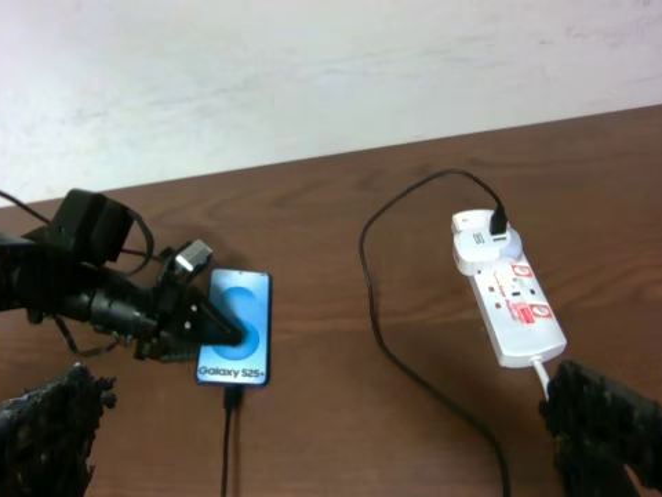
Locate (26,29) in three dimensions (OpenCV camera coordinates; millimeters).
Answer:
(-411, -295, 582)

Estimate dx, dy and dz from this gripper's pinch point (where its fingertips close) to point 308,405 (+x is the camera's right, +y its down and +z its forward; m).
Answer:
(-0.020, 0.125, 0.360)

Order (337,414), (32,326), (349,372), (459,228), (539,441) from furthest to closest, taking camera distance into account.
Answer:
(32,326) > (459,228) > (349,372) > (337,414) > (539,441)

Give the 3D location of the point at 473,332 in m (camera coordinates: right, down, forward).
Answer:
(0.150, 0.088, 0.477)

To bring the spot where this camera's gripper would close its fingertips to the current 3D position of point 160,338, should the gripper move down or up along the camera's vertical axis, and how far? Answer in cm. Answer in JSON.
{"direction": "down", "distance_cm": 5.3}

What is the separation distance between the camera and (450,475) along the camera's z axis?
386 millimetres

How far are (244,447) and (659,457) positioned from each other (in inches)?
16.66

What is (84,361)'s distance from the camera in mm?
545

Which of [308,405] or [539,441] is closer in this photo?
[539,441]

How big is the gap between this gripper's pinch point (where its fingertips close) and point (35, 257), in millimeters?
361

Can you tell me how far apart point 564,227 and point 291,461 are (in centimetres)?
41.7

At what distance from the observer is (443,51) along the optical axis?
0.633m

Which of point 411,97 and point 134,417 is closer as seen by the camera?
point 134,417

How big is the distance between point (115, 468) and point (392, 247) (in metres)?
0.399

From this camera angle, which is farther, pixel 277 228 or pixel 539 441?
pixel 277 228

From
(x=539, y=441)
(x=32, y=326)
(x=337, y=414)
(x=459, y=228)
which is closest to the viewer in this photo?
(x=539, y=441)

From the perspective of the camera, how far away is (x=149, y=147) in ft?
2.328

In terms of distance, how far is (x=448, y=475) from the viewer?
38.6 centimetres

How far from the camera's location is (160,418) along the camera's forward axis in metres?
0.473

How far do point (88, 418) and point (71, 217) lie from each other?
14.32 inches

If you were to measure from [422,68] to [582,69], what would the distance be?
234mm

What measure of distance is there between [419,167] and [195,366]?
0.429 m

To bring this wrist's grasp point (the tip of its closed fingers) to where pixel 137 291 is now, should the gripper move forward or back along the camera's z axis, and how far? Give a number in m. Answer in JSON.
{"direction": "forward", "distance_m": 0.325}

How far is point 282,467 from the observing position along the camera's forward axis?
415 mm

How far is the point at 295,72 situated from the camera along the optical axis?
2.109 feet

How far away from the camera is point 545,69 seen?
65.6 cm

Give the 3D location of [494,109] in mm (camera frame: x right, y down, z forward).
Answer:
(252, -214, 697)
